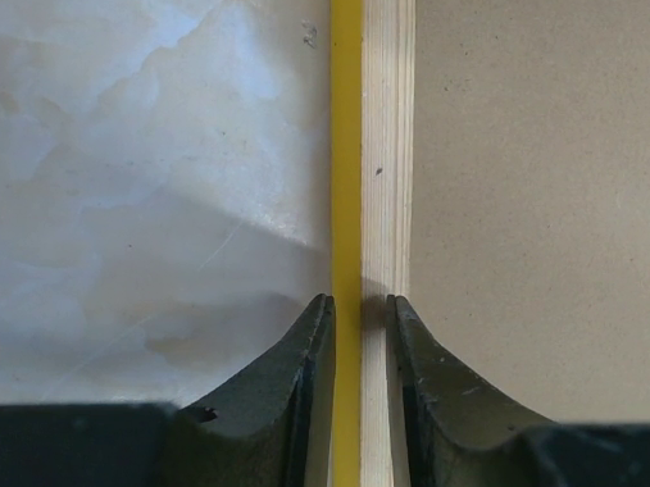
### is the spot at pixel (212, 336) nearer to camera compared to the spot at pixel (81, 66)
Yes or no?
no

### Check whether the distance from the camera to the spot at pixel (213, 101) exceeds 6 cm. Yes or no?
yes

### At what distance from the camera does the spot at pixel (341, 382) appear (cm)?
16.2

### How far does the camera sit from the spot at pixel (266, 124) (cm)?
14.9

### distance camera the spot at pixel (109, 190)
Give it in cm.
13.9

